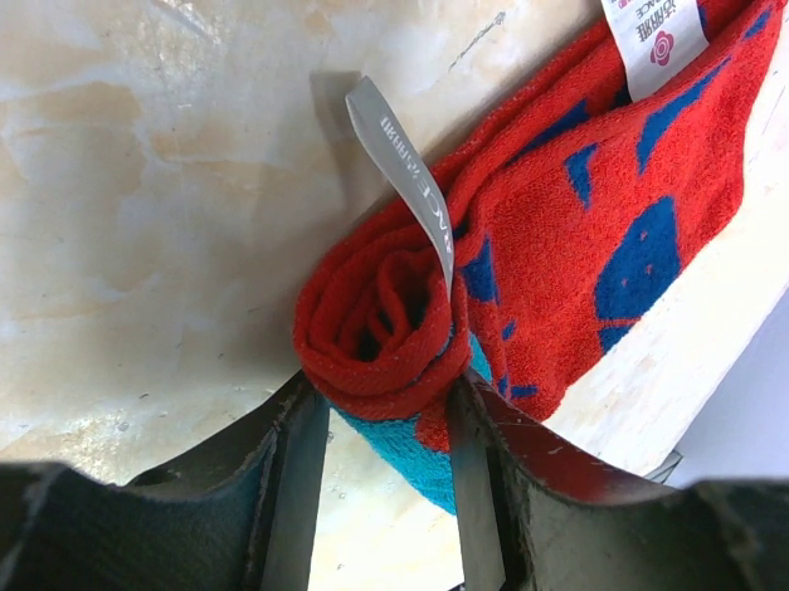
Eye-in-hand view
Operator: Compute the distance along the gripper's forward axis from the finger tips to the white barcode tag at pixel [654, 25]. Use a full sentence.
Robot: Projected onto the approach axis, the distance from the fingertips to the white barcode tag at pixel [654, 25] comes to 7.2 cm.
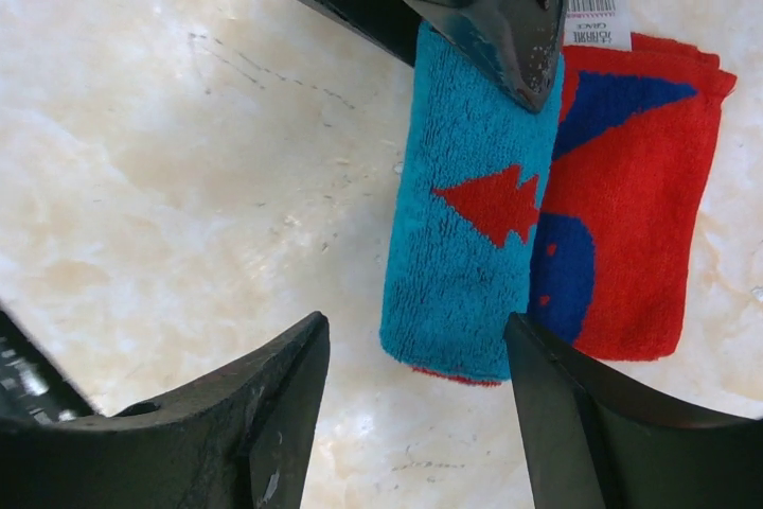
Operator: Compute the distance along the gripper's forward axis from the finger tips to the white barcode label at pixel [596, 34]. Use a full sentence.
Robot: Projected onto the approach axis, the distance from the fingertips to the white barcode label at pixel [596, 34] comes to 11.0 cm.
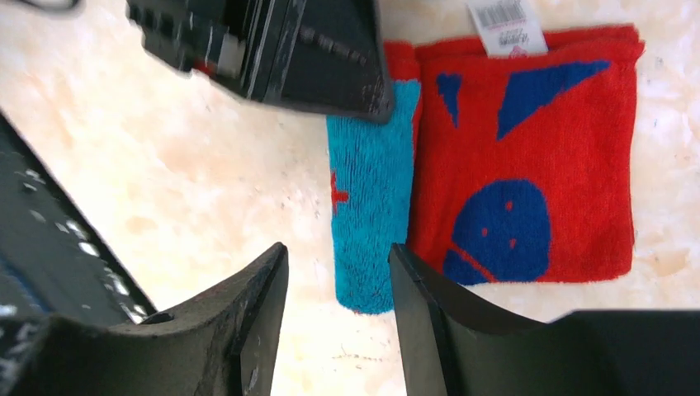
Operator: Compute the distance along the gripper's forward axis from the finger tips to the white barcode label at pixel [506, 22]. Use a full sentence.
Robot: Projected onto the approach axis, the distance from the fingertips to the white barcode label at pixel [506, 22] comes to 11.4 cm.
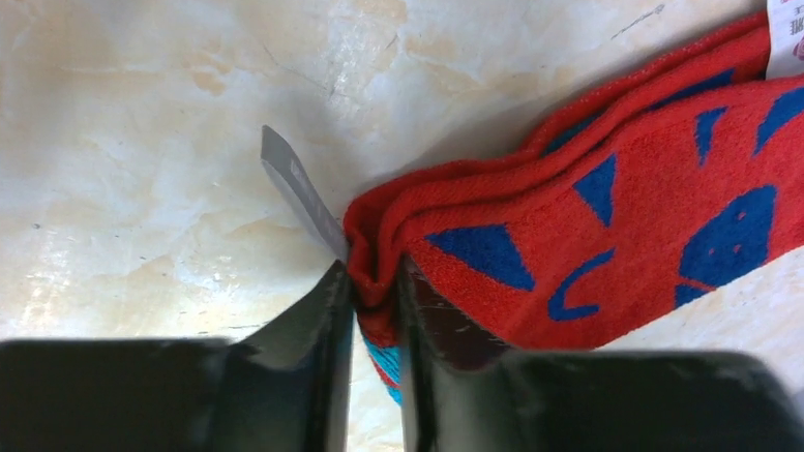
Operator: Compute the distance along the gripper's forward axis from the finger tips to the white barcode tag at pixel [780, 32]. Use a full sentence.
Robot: Projected onto the approach axis, the distance from the fingertips to the white barcode tag at pixel [780, 32] comes to 6.5 cm.
